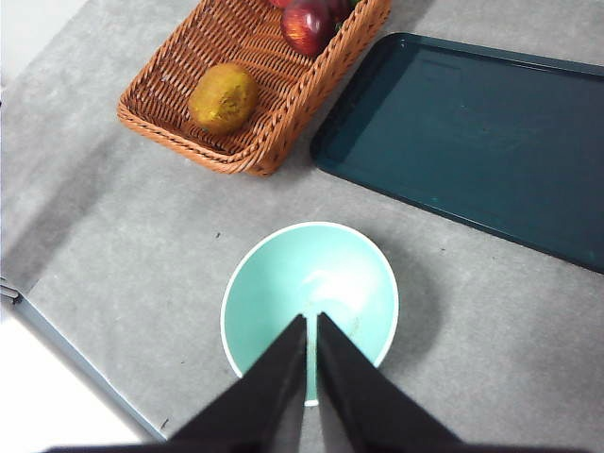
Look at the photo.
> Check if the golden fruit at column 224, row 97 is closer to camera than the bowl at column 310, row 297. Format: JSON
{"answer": false}
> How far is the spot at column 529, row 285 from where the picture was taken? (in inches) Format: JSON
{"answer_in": 11.3}
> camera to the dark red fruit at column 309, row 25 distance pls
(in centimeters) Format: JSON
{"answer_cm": 38.5}
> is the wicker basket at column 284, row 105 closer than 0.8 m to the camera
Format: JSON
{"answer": true}
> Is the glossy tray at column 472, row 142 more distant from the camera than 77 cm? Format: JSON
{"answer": false}
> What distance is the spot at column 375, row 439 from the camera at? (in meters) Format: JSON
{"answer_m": 0.066}
